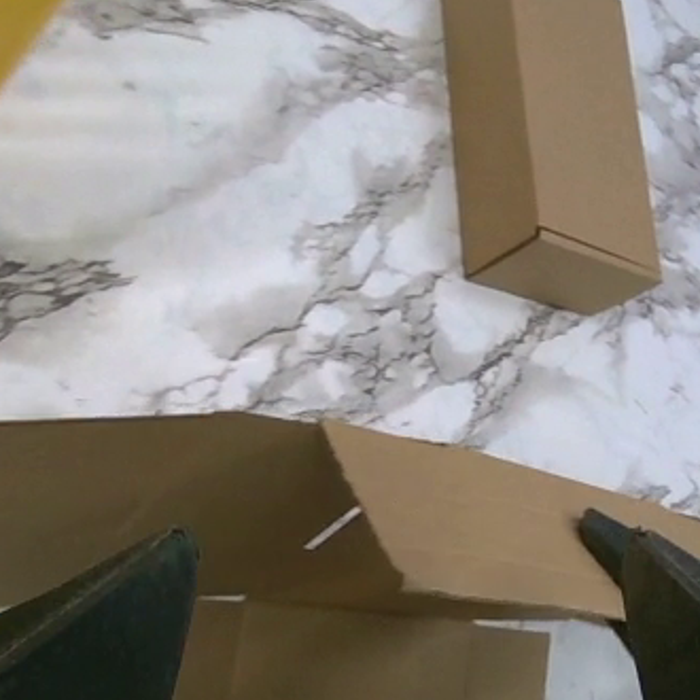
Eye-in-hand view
Q: Which way should a virtual pan shift the view, left or right, so that the long brown carton seen at (541, 117) drifts toward the edge?
A: left
Q: If an object at the centre and the long brown carton seen at (541, 117) were listed from left to right, would the long brown carton seen at (541, 117) be listed after or before the centre object?
A: after
